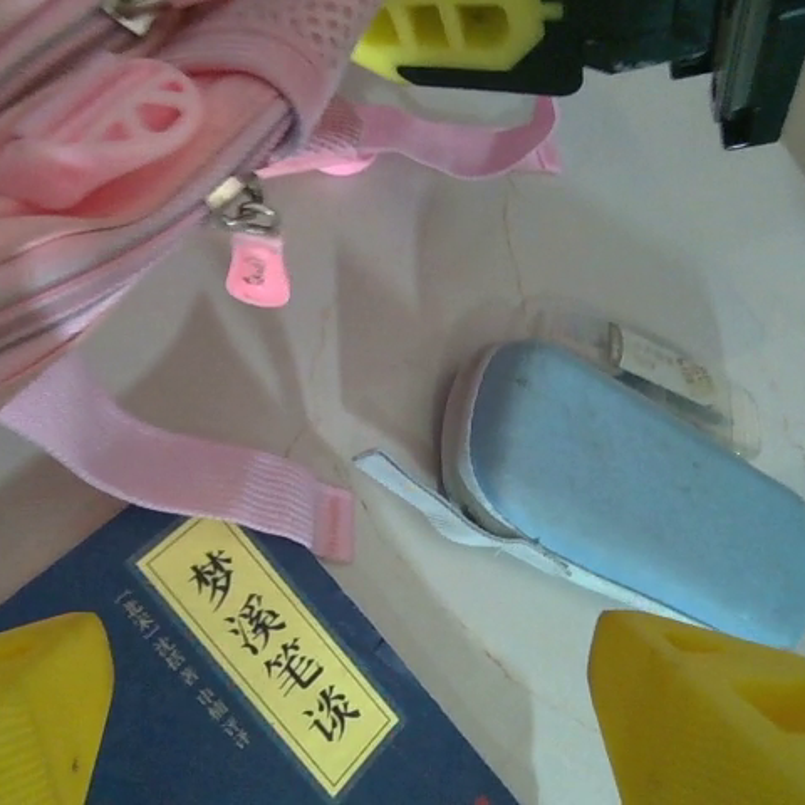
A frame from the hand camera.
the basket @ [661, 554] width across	No basket in this image
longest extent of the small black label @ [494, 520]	Not found
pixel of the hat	Not found
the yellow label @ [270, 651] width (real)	3.1 cm
